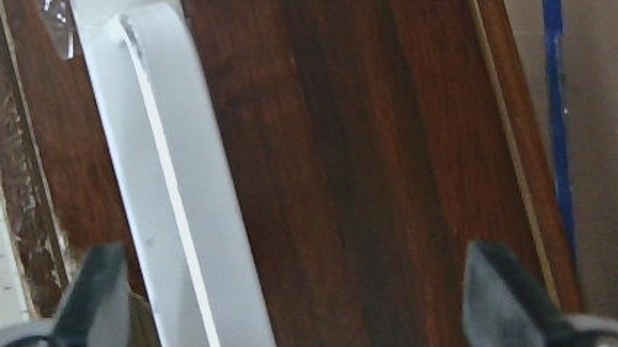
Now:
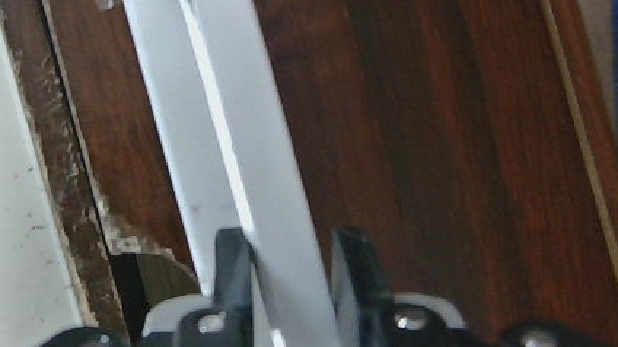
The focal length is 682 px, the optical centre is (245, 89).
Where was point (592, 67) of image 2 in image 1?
[529, 111]
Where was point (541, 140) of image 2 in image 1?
[480, 179]
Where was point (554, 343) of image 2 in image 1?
on the gripper
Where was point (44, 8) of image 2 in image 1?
[8, 50]
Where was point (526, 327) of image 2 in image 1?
on the gripper
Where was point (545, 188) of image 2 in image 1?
[484, 225]
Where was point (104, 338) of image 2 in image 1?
on the gripper
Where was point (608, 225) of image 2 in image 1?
[544, 260]
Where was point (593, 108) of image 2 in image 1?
[530, 149]
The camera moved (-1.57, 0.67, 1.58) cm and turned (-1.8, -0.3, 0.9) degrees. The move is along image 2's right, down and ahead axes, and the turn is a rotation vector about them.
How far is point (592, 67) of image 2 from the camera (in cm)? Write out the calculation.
Match in image 1: (529, 111)
Lens distortion: small
Without the rotation = (529, 111) rotated by (1.8, 0.3, -0.9) degrees = (533, 85)
Disparity in x = 533 - 592 = -59 px
Pixels from centre = 533 - 245 = 288 px
Depth = (focal length * move right - pixels from centre * move ahead) / disparity = (682 * (-1.57) - 288 * 1.58) / (-59) = (-1070.74 - 455.04) / (-59) = -1525.78 / (-59) = 25.9 cm
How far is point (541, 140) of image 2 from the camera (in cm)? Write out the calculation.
Match in image 1: (480, 179)
Lens distortion: small
Without the rotation = (480, 179) rotated by (1.8, 0.3, -0.9) degrees = (484, 154)
Disparity in x = 484 - 541 = -57 px
Pixels from centre = 484 - 245 = 239 px
Depth = (focal length * move right - pixels from centre * move ahead) / disparity = (682 * (-1.57) - 239 * 1.58) / (-57) = (-1070.74 - 377.62) / (-57) = -1448.36 / (-57) = 25.4 cm
